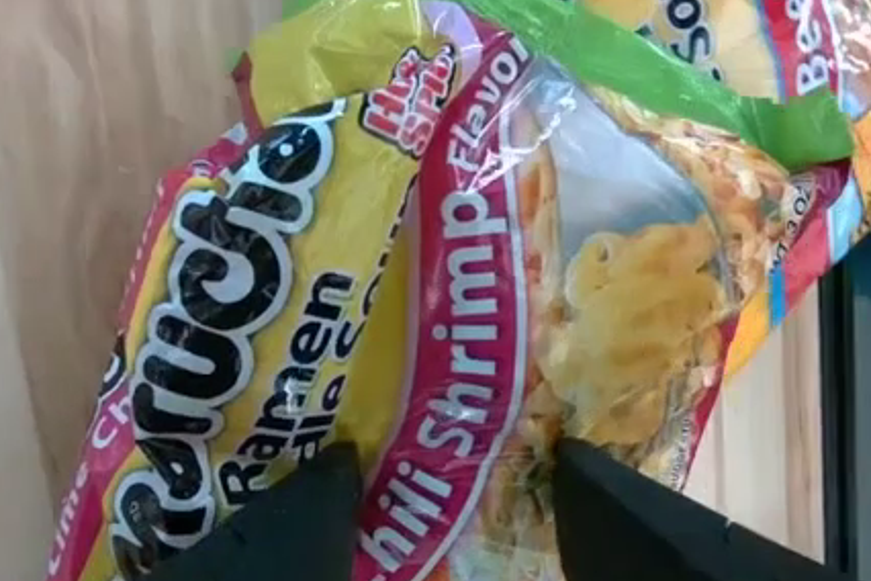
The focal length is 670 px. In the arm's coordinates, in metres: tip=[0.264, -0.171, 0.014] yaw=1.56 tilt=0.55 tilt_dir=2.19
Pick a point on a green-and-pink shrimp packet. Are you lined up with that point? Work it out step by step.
Green-and-pink shrimp packet: pixel (401, 330)
Where the gripper would land: (447, 471)
Offset right in the picture ≈ -0.007 m
Offset up in the picture ≈ 0.023 m
Picture right, in the arm's axes = (cos(yaw), sin(yaw)) = (cos(1.56), sin(1.56)) = (0.011, 1.000)
Picture up, in the arm's axes = (-sin(yaw), cos(yaw)) = (-1.000, 0.011)
Move = offset right × picture right + offset up × picture up = -0.007 × (0.011, 1.000) + 0.023 × (-1.000, 0.011) = (-0.023, -0.007) m
New position = tip + move = (0.264, -0.171) + (-0.023, -0.007) = (0.241, -0.178) m
Length of the move = √((-0.023)² + (-0.007)²) = 0.024 m
Lined up (within 0.02 m)? 0.024 ≥ 0.02, so no
